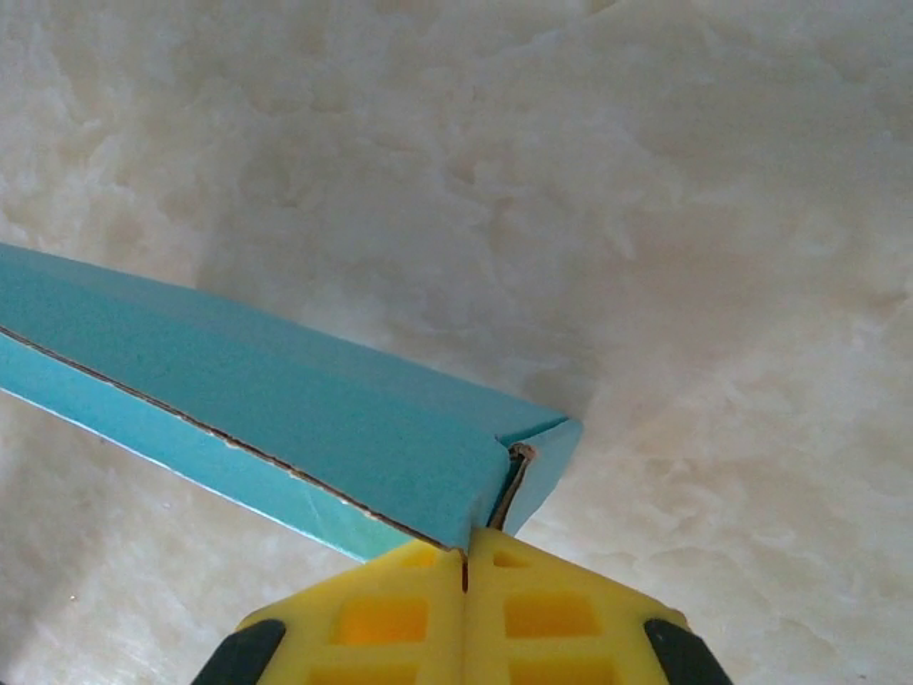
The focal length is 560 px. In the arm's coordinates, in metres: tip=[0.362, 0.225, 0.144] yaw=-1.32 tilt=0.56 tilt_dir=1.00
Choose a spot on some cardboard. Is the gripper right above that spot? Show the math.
Cardboard: at (357, 445)
Going straight down, the gripper lands at: (592, 424)
Offset right in the picture ≈ -0.019 m
Offset up in the picture ≈ 0.018 m, ignoring height (the point only appears below the landing spot because of the viewpoint)
Picture right, in the arm's axes = (cos(yaw), sin(yaw)) = (cos(-1.32), sin(-1.32)) = (0.248, -0.969)
Picture up, in the arm's axes = (-sin(yaw), cos(yaw)) = (0.969, 0.248)
Move = offset right × picture right + offset up × picture up = -0.019 × (0.248, -0.969) + 0.018 × (0.969, 0.248) = (0.013, 0.023) m
Target = tip + move = (0.362, 0.225) + (0.013, 0.023) = (0.375, 0.248) m
Length of the move = √(0.013² + 0.023²) = 0.026 m
Lined up (within 0.02 m)? 0.026 ≥ 0.02, so no
